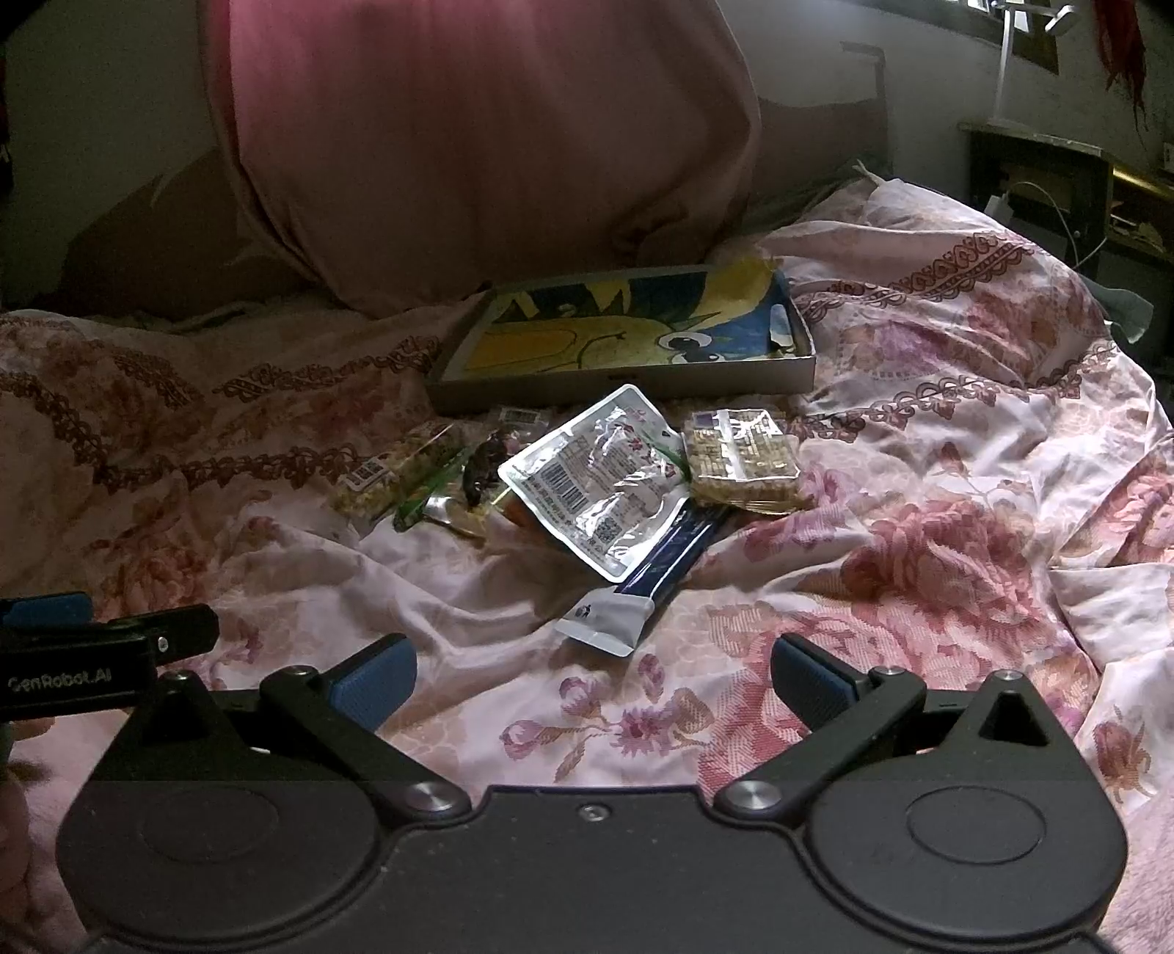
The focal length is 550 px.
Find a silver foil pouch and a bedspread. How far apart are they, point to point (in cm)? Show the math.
Silver foil pouch: pixel (598, 481), depth: about 34.9 cm
Bedspread: pixel (917, 550), depth: about 28.0 cm
Gap across the image: about 19.1 cm
Depth gap = 34.9 - 28.0 = 6.9 cm
Distance = sqrt(gap across the image^2 + depth gap^2) = sqrt(19.1^2 + 6.9^2) = 20.3 cm
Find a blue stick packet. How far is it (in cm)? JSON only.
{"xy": [646, 576], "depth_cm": 30.9}
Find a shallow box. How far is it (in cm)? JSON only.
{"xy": [624, 330], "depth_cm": 57.8}
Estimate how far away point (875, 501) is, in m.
0.329
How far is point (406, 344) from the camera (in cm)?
56.2
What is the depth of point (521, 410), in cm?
45.2
